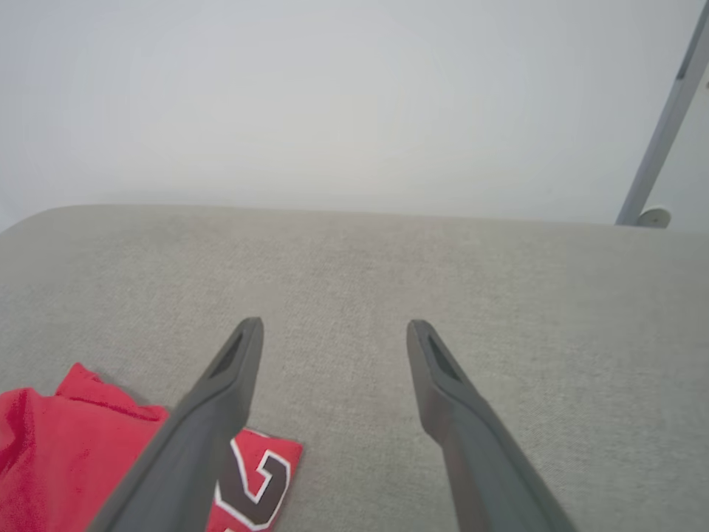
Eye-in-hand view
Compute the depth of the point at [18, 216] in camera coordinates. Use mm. ~839 millimetres
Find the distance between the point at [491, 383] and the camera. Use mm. ~261 millimetres
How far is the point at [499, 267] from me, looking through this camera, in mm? ~352 millimetres
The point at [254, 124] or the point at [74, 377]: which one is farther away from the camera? the point at [254, 124]
